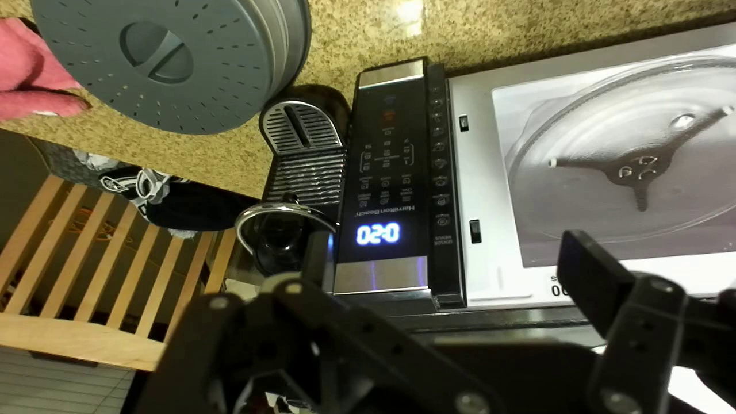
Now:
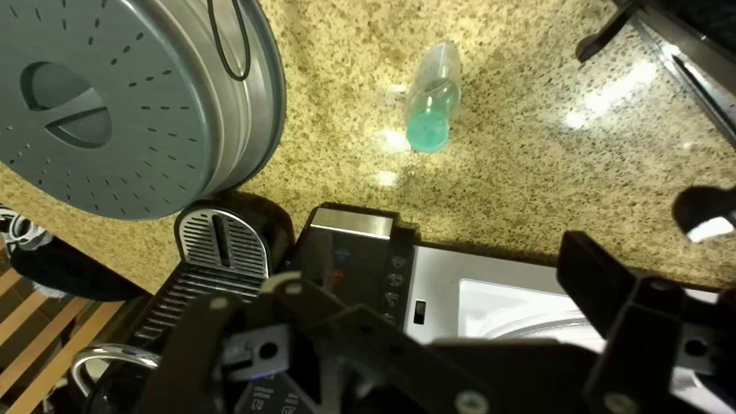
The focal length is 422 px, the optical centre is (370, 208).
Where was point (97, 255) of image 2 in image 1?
[210, 181]
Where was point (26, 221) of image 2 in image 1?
[146, 181]
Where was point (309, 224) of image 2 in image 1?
[358, 89]
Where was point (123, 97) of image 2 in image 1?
[192, 29]
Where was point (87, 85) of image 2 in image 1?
[165, 30]
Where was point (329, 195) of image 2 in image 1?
[365, 61]
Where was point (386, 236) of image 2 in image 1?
[420, 74]
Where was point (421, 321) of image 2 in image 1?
[466, 130]
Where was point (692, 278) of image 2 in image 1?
[705, 18]
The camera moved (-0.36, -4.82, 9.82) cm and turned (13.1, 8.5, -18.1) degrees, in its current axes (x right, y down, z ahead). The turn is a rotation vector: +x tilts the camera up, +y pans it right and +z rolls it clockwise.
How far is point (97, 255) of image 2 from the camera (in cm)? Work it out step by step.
Same point in image 1: (210, 181)
Lens distortion: small
Corrected for the turn = (210, 181) rotated by (-13.1, -8.5, 18.1) degrees = (137, 216)
Shift in x = 137 − 97 = 40 px
Pixels from centre = 137 − 370 = -233 px
Depth = (focal length × move right − pixels from centre × move ahead) ÷ shift = (422 × (-0.36) − (-233) × 9.82) ÷ 40 = (-151.92 − (-2288.06)) ÷ 40 = 2136.14 ÷ 40 = 53.4 cm
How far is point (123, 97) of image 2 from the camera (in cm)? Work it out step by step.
Same point in image 1: (192, 29)
Lens distortion: small
Corrected for the turn = (192, 29) rotated by (-13.1, -8.5, 18.1) degrees = (183, 72)
Shift in x = 183 − 123 = 60 px
Pixels from centre = 183 − 370 = -187 px
Depth = (focal length × move right − pixels from centre × move ahead) ÷ shift = (422 × (-0.36) − (-187) × 9.82) ÷ 60 = (-151.92 − (-1836.34)) ÷ 60 = 1684.42 ÷ 60 = 28.1 cm
